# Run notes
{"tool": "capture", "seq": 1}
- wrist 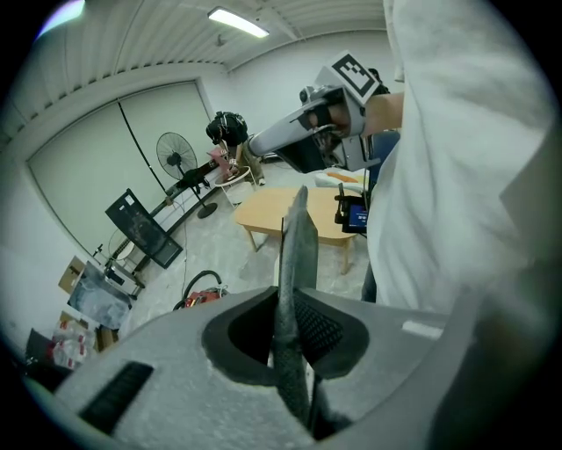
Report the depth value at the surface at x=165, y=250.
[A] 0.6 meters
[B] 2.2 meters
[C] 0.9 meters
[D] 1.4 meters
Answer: D
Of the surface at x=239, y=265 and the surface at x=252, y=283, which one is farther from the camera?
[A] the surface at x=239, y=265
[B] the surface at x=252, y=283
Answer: A
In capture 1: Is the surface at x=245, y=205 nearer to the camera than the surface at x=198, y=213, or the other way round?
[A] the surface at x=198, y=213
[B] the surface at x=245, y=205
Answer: B
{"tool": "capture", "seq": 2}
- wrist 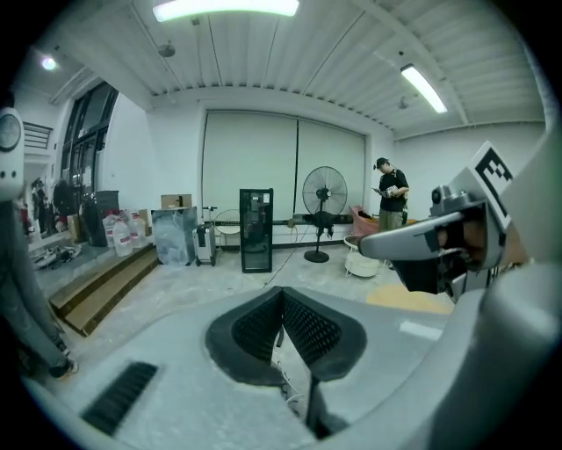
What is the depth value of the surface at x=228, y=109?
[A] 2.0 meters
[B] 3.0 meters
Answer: A
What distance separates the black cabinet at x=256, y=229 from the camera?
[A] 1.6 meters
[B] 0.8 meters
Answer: A
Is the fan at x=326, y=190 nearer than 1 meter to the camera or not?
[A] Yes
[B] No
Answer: B
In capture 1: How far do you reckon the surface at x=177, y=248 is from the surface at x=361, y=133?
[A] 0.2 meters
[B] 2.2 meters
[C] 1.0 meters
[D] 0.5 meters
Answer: B
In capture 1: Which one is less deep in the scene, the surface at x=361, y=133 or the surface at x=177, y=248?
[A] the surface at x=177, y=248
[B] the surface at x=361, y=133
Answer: B
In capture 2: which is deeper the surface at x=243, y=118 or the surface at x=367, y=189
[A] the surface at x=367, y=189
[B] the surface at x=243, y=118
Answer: A
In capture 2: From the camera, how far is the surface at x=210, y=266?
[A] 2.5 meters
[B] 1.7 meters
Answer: B
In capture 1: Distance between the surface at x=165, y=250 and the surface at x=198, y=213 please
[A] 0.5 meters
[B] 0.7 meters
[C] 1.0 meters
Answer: C
